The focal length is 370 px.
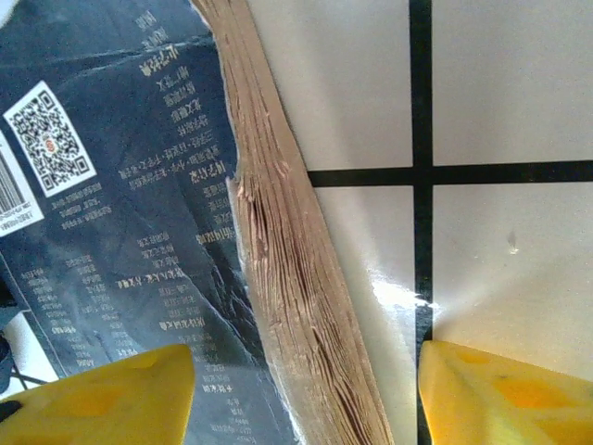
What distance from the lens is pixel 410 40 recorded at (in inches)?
2.64

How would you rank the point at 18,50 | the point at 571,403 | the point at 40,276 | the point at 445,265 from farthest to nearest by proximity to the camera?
the point at 40,276, the point at 18,50, the point at 445,265, the point at 571,403

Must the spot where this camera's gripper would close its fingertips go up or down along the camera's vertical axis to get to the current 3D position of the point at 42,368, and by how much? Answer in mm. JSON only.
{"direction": "down", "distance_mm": 34}

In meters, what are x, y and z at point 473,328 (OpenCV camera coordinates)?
(0.041, 0.024, 0.084)

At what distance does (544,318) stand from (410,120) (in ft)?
0.167

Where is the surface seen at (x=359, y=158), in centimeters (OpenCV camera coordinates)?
(1.4, -1.5, 7.9)

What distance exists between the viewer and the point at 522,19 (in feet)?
0.197

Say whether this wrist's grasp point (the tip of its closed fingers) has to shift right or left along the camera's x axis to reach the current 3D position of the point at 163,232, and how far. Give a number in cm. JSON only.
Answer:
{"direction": "left", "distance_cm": 4.2}

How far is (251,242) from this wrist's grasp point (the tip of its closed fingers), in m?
0.033

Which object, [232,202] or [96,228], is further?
[96,228]

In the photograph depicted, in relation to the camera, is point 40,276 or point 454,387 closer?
point 454,387

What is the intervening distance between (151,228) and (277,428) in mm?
75

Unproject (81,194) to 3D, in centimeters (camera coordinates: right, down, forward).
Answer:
(-6.9, -1.0, 11.7)

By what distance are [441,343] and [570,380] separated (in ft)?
0.082

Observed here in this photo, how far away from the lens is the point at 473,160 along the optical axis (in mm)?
71

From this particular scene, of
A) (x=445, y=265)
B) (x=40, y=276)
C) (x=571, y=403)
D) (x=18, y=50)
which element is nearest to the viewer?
(x=571, y=403)

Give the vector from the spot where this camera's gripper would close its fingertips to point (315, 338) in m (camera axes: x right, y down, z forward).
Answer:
(0.003, -0.005, 0.004)

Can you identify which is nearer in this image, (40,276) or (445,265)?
(445,265)

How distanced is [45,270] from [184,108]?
0.097m

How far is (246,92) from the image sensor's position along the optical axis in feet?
0.270

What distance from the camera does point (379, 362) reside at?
3.86 inches

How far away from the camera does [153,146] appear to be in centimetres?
9.9

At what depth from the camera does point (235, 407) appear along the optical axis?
0.401 feet

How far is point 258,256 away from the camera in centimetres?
9.4

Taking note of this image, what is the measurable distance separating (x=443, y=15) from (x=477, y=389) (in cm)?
6.7

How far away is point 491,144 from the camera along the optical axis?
0.069m

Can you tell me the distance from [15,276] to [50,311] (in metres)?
0.021
